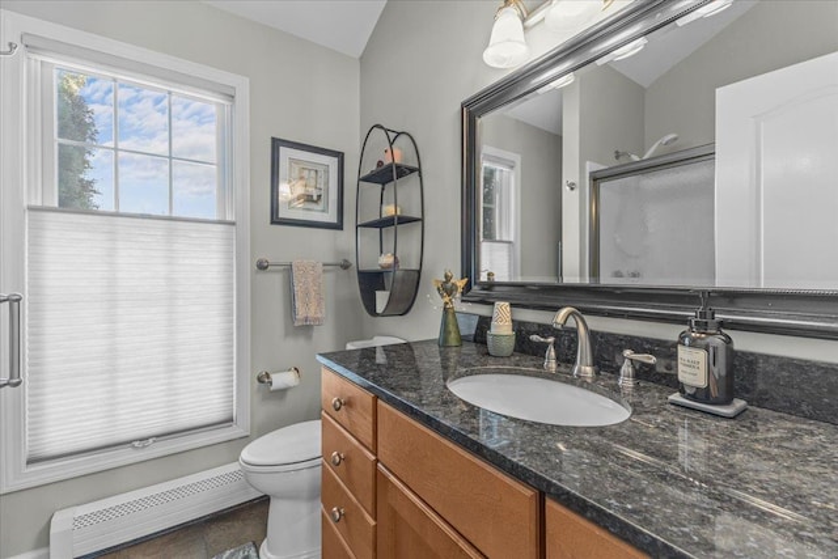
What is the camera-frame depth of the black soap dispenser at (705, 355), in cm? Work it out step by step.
Edges: (705, 291), (705, 404)
Actual size parallel to the image plane ≈ 22.2 cm
Size in pixels = 404 - 291 = 113 px
Focal length ≈ 390 px
Depth = focal length · actual size / size in pixels = 390 · 22.2 / 113 = 76.6 cm
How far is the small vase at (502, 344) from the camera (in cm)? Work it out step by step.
Edges: (486, 344), (515, 344)
Actual size parallel to the image plane ≈ 9.2 cm
Size in pixels = 515 - 486 = 29 px
Depth = focal length · actual size / size in pixels = 390 · 9.2 / 29 = 123.7 cm
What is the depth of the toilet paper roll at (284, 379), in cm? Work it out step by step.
Edges: (269, 385), (300, 375)
Actual size parallel to the image plane ≈ 17.4 cm
Size in pixels = √((300 - 269)² + (385 - 375)²) = 33 px
Depth = focal length · actual size / size in pixels = 390 · 17.4 / 33 = 205.6 cm
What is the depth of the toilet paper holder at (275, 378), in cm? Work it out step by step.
Edges: (257, 382), (300, 376)
Actual size parallel to the image plane ≈ 23.2 cm
Size in pixels = √((300 - 257)² + (382 - 376)²) = 43 px
Depth = focal length · actual size / size in pixels = 390 · 23.2 / 43 = 210.4 cm
